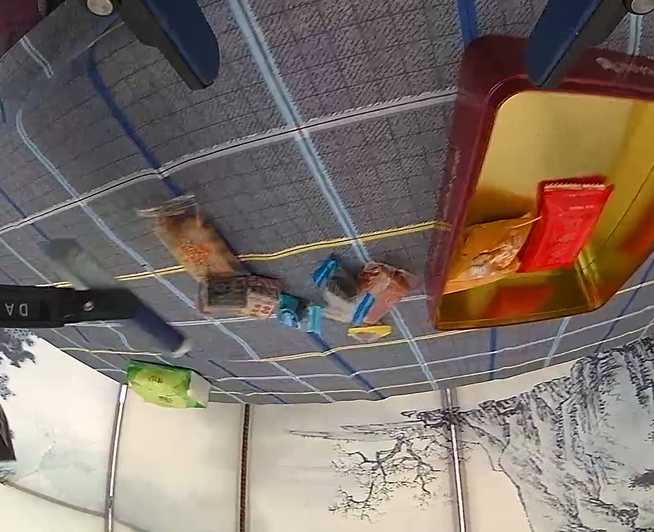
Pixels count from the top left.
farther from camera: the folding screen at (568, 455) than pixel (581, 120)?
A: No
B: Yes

B

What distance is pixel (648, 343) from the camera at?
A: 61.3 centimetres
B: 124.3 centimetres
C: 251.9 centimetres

A

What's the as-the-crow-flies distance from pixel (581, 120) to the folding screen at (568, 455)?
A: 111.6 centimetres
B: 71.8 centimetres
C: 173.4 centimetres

B

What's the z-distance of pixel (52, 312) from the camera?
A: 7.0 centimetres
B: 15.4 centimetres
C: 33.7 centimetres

B

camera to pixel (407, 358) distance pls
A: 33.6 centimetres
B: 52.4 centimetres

B

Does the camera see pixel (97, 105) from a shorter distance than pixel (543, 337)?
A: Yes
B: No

A

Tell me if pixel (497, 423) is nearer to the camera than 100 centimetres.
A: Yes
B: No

A

